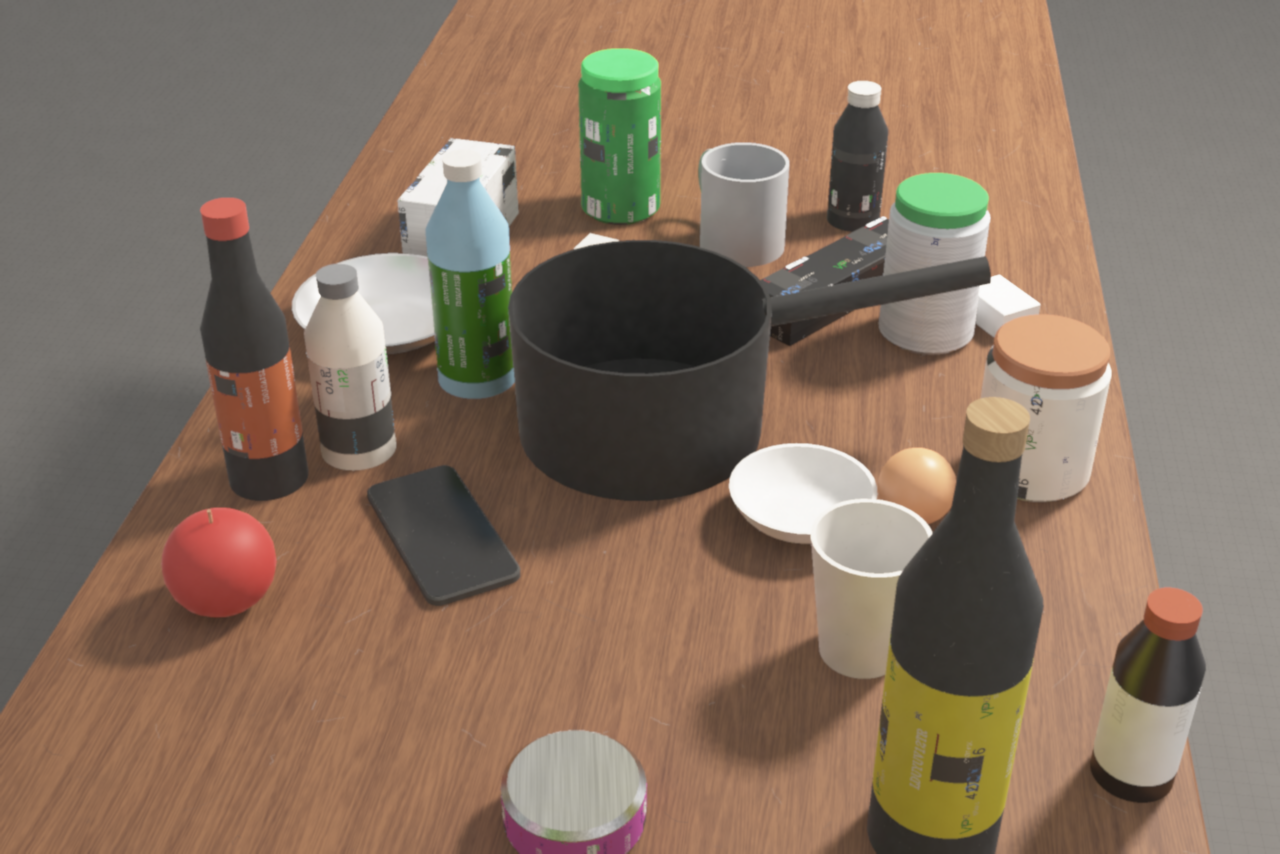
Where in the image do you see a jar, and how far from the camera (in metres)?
[928, 238], 1.290 metres

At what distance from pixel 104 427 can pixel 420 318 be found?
140.7cm

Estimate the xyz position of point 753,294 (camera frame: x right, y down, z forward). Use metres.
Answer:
(0.089, -0.104, 1.245)

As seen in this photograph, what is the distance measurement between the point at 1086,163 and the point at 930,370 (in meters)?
2.258

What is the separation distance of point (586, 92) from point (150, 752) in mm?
755

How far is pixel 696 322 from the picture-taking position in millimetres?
1313

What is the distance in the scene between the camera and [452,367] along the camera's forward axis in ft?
4.242

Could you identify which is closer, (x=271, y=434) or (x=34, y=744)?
(x=34, y=744)

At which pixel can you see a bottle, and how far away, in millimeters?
(470, 283), 1242 millimeters

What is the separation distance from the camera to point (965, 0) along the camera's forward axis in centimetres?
204.2

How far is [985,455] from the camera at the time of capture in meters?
0.759

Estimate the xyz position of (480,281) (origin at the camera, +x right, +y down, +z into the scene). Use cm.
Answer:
(-12.5, -11.4, 124.4)

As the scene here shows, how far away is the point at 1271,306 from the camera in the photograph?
2.933m

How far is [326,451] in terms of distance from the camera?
122.7 centimetres

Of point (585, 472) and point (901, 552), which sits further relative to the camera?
point (585, 472)

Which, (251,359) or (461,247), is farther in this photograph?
(461,247)

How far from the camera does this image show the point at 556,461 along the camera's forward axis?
3.942 feet

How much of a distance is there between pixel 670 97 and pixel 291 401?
2.551ft

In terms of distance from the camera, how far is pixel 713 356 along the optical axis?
1320 mm
